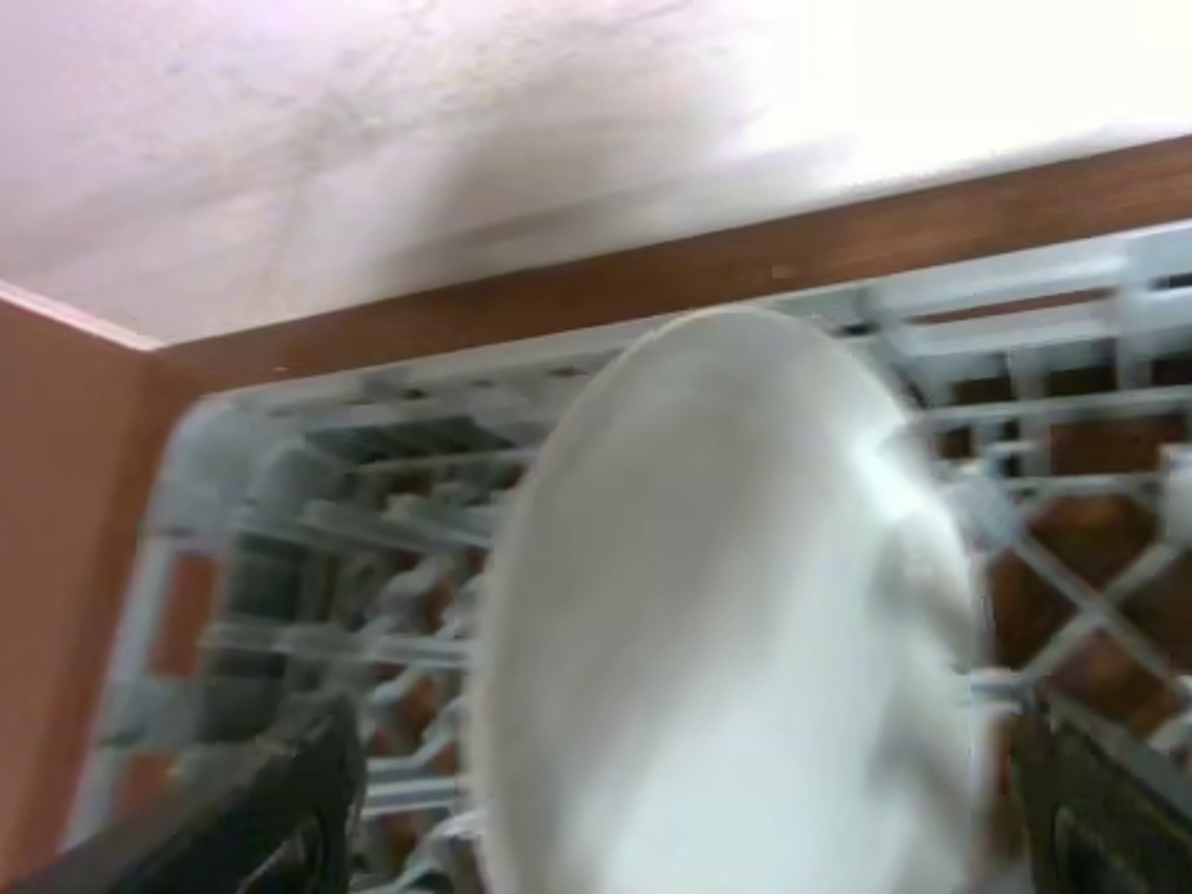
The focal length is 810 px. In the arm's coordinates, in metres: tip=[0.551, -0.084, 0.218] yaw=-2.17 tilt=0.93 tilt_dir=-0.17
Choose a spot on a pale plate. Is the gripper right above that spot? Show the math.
Pale plate: at (718, 619)
Where the gripper would land: (993, 749)
Gap right in the image ≈ -0.046 m
Gap up in the image ≈ 0.030 m
Image right, in the arm's axes = (cos(yaw), sin(yaw)) = (cos(-2.17), sin(-2.17)) = (-0.564, -0.826)
Image up, in the arm's axes = (-sin(yaw), cos(yaw)) = (0.826, -0.564)
Move = gap right * image right + gap up * image up = -0.046 * (-0.564, -0.826) + 0.030 * (0.826, -0.564) = (0.051, 0.021) m
New position = tip + move = (0.551, -0.084) + (0.051, 0.021) = (0.602, -0.063) m
Distance to move = sqrt(0.051^2 + 0.021^2) = 0.055 m
Lined up (within 0.02 m)? 0.055 >= 0.02, so no
